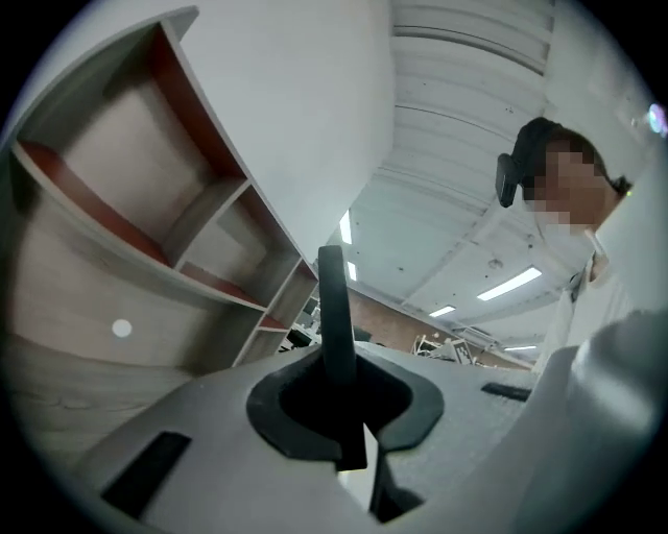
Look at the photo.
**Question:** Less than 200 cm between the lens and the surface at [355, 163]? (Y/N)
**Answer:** Y

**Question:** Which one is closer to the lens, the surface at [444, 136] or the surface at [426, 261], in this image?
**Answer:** the surface at [444, 136]

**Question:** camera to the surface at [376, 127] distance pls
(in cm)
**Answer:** 89.9 cm

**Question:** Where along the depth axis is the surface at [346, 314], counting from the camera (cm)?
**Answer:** 9.2 cm

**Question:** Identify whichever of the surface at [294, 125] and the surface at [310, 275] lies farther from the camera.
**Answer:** the surface at [310, 275]

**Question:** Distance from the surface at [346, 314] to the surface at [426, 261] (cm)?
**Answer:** 331.9 cm

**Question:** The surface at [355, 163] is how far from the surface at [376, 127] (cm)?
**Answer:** 39.2 cm

